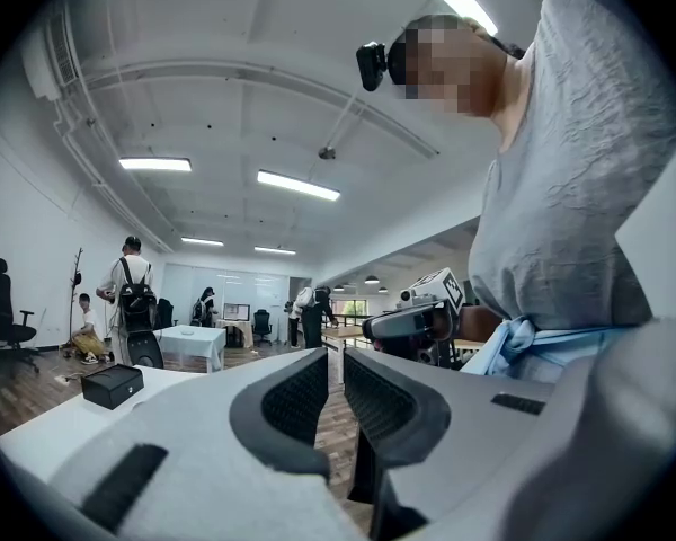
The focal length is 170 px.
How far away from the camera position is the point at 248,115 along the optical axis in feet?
5.61

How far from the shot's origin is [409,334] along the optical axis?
0.20 metres

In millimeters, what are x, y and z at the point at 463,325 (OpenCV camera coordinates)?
(206, 91, 238)

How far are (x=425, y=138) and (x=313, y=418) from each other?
3083 mm

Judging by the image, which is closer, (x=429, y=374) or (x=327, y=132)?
(x=429, y=374)

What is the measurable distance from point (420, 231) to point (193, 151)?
4.20 metres

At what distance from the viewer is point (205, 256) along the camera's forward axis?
462.6 centimetres

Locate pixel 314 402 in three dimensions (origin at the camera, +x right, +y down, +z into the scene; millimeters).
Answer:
(-14, 84, 93)

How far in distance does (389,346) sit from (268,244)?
587.4 cm

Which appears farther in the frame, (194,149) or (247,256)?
(247,256)

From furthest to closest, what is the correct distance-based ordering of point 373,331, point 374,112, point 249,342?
point 249,342 > point 374,112 > point 373,331

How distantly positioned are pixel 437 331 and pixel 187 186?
4.79 m

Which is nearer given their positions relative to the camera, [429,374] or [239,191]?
[429,374]

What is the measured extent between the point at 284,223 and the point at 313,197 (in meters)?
1.40

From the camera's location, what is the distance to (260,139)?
2135mm

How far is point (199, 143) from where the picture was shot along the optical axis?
196.1 centimetres

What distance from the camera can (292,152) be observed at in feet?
7.98

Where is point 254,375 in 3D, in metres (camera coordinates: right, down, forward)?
(-0.041, 0.052, 0.071)

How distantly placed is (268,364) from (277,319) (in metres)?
5.33

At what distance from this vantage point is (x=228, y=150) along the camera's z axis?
222.3cm

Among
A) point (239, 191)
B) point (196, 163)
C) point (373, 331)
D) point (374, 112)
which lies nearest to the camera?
point (373, 331)

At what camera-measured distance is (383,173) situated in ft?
9.19

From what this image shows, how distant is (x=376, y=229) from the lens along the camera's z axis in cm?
343.4
